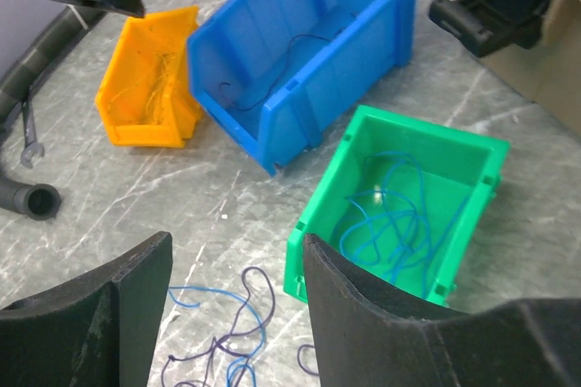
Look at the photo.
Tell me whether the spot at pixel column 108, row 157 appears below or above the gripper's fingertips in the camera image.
Above
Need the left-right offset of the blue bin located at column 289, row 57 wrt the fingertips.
Right 2 in
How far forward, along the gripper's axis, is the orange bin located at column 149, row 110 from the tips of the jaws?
Approximately 14 in
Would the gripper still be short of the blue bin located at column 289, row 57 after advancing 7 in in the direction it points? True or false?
True
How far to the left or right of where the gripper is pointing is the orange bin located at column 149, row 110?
Left 6 in
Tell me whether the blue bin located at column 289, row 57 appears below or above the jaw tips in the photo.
Above
